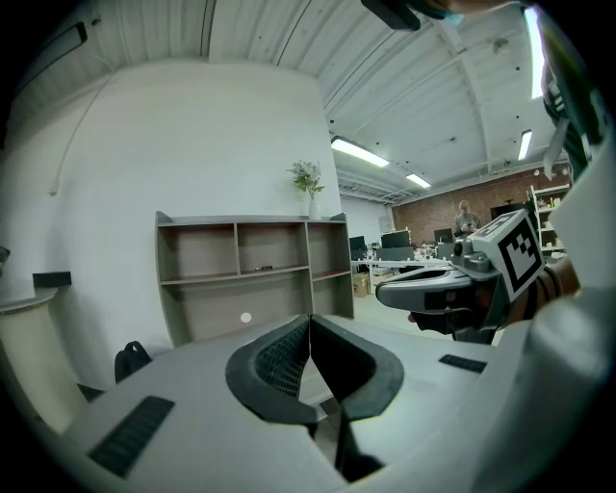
> The point at (243, 214) vs the point at (422, 236), which is nearer the lens?
The point at (243, 214).
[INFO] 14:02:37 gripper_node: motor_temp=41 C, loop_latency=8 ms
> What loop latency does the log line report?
8 ms
> how far away is the flower vase at pixel (308, 184) from the camera in this shot
Use cm.
Roughly 72.9 cm.
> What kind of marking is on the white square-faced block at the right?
A black and white square marker pattern
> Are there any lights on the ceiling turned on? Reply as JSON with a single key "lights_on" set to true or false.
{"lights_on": true}
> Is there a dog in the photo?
No, there is no dog in view.
